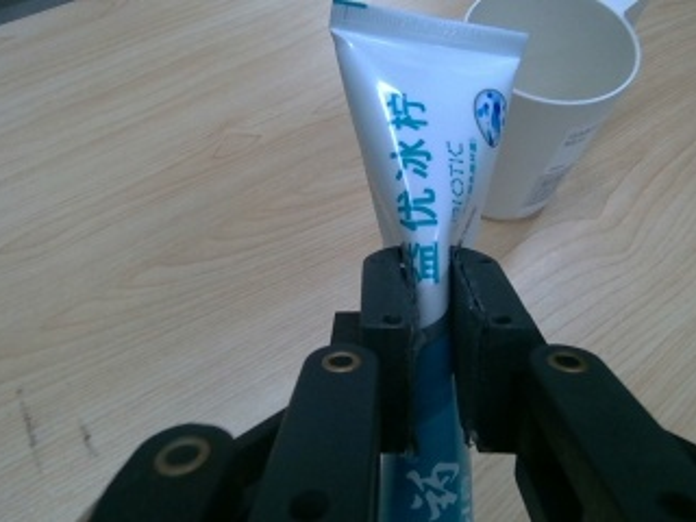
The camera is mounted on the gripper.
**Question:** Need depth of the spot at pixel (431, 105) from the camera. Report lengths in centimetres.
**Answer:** 9.5

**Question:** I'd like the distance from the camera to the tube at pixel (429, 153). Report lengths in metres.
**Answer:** 0.096

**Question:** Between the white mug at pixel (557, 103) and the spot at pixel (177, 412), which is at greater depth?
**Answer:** spot at pixel (177, 412)

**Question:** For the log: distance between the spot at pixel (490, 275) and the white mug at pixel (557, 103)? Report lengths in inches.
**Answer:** 4.8

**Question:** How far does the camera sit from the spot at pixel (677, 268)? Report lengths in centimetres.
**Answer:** 25.2

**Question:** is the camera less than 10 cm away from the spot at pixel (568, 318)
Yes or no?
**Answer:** No

